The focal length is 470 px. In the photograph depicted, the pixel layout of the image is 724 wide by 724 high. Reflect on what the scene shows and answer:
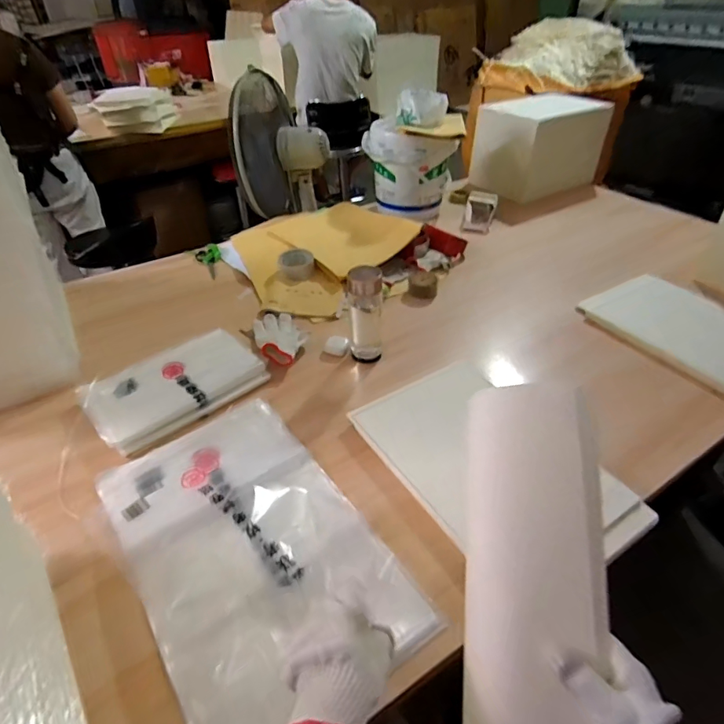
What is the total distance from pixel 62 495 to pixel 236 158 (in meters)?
0.994

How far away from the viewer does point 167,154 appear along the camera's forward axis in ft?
7.705

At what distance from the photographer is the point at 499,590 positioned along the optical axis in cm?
42.0

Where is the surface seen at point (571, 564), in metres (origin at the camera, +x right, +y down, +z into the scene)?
(0.179, 0.173, 0.400)

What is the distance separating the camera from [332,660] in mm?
381

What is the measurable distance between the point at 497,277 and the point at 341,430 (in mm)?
516

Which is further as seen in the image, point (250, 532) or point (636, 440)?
point (636, 440)

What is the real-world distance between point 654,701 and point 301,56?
2.606m

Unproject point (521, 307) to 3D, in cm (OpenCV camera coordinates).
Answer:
(35.1, -12.0, 103.7)

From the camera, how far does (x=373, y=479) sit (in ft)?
2.429

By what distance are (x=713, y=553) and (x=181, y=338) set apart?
1606 millimetres

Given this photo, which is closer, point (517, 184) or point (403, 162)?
point (403, 162)

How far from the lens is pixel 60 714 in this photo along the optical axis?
42.2 centimetres

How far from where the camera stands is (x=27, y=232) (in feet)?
2.470

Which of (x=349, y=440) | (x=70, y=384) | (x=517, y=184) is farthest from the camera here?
(x=517, y=184)

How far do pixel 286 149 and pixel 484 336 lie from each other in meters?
0.840

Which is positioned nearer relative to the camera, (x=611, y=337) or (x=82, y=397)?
(x=82, y=397)

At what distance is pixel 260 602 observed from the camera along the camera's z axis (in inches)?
21.65

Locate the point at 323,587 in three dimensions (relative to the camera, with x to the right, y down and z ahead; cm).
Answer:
(-4.4, 25.5, 52.6)

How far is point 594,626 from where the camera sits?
0.386 meters

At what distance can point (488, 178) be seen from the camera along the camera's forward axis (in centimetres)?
162.8

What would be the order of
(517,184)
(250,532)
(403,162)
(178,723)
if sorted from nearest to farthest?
(178,723)
(250,532)
(403,162)
(517,184)

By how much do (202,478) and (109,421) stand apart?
0.216m
